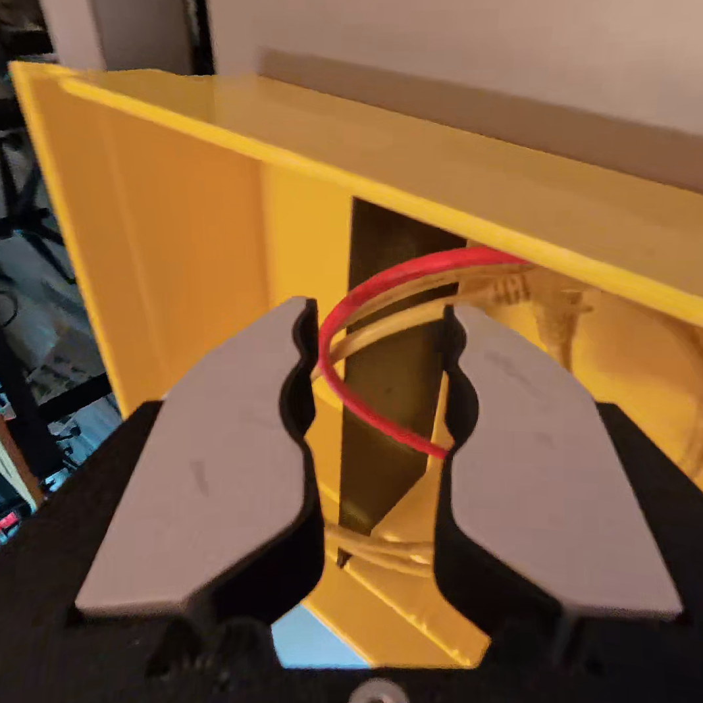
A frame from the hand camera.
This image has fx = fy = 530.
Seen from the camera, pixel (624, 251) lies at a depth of 9.5 centimetres.
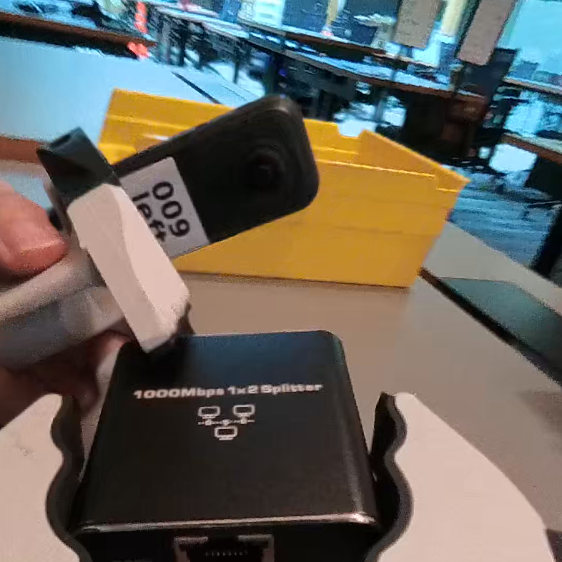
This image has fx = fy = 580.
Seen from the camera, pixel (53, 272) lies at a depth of 14.3 centimetres.
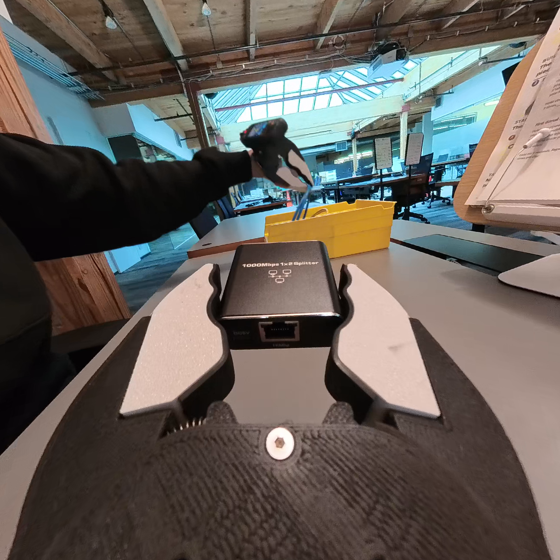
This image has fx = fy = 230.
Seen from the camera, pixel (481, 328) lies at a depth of 24.7 centimetres.
